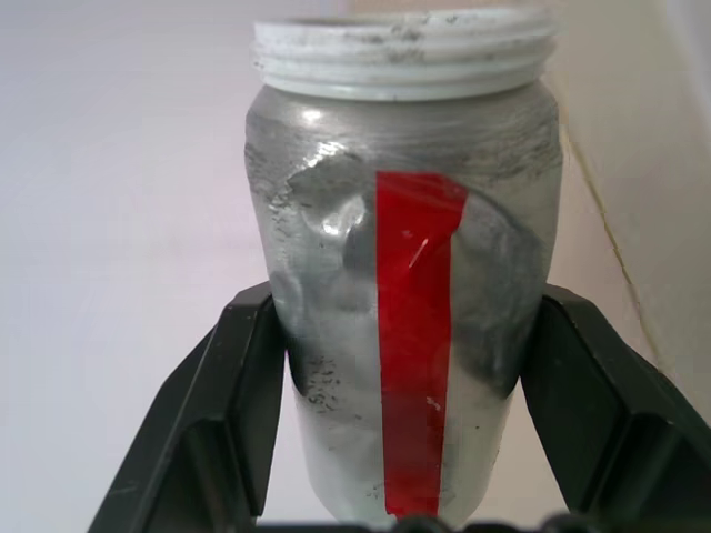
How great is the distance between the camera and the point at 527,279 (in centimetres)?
6.7

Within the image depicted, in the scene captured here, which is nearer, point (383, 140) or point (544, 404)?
point (383, 140)

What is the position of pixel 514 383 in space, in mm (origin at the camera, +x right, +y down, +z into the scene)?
(31, 23, 86)

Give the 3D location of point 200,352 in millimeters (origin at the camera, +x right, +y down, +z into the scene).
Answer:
(-25, 13, 70)

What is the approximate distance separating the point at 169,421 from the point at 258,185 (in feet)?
0.119

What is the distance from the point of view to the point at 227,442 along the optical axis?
2.43 inches

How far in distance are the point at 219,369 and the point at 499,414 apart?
5.4cm

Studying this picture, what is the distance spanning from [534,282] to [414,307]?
0.82 inches

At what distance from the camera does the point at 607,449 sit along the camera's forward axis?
0.207 feet

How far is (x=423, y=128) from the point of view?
0.184 feet

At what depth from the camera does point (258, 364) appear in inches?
2.81

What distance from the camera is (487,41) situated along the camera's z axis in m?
0.055

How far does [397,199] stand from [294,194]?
1.5cm

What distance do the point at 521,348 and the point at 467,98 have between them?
45mm

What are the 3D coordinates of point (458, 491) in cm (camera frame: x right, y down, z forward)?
(2.1, 4.6, 8.9)

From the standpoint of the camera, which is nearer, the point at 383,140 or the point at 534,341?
the point at 383,140

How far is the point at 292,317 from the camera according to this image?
7.4 cm

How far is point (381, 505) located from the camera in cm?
9.0

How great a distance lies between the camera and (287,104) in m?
0.062
